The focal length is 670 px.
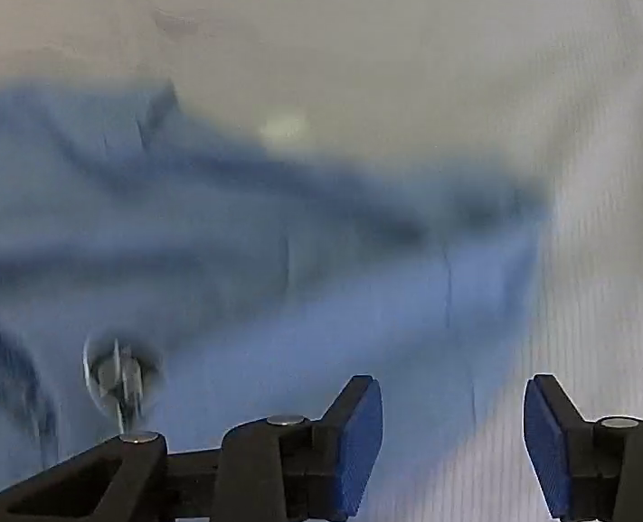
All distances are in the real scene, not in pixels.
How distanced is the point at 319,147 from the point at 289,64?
6.9cm

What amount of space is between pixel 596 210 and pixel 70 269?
0.222 m

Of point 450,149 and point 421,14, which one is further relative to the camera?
point 421,14

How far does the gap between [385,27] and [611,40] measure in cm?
13.0

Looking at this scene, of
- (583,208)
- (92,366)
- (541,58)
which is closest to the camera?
(92,366)

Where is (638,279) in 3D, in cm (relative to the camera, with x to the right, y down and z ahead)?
(12.7, 0.8, 24.6)

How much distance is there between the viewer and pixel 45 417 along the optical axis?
0.217 metres

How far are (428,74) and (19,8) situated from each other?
0.966 feet

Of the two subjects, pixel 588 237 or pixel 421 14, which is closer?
pixel 588 237

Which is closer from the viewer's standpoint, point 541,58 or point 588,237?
point 588,237

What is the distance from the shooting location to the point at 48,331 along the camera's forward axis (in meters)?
0.232

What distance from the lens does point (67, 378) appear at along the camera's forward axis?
0.221m

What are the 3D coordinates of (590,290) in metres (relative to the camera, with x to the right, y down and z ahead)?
(0.106, 0.012, 0.249)

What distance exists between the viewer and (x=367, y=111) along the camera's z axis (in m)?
0.327

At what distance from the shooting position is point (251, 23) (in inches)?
14.94

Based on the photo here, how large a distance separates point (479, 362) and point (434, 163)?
105mm

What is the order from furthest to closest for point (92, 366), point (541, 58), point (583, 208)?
1. point (541, 58)
2. point (583, 208)
3. point (92, 366)

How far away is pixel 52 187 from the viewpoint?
10.83 inches

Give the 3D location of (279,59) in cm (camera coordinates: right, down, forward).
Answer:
(-2.5, -11.1, 35.9)

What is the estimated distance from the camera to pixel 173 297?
0.780 ft

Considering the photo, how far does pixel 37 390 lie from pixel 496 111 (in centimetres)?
24.5

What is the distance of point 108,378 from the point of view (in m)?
0.219

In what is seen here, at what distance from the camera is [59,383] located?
0.221m
